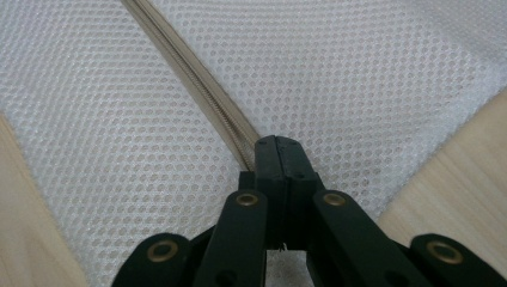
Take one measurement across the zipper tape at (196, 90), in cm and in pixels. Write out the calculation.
True size ≈ 1.3 cm
Edge pixels: (185, 86), (208, 69)
Size in the image = √((208 − 185)² + (86 − 69)²) = 29 px
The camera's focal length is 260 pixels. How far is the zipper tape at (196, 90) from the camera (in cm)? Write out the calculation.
Depth = focal length × true size ÷ size in the image = 260 × 1.3 ÷ 29 = 11.7 cm
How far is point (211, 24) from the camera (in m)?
0.132
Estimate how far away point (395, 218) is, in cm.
10.7
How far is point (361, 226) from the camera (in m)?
0.057
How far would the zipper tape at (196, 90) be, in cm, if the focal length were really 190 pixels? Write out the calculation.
Depth = focal length × true size ÷ size in the image = 190 × 1.3 ÷ 29 = 8.5 cm
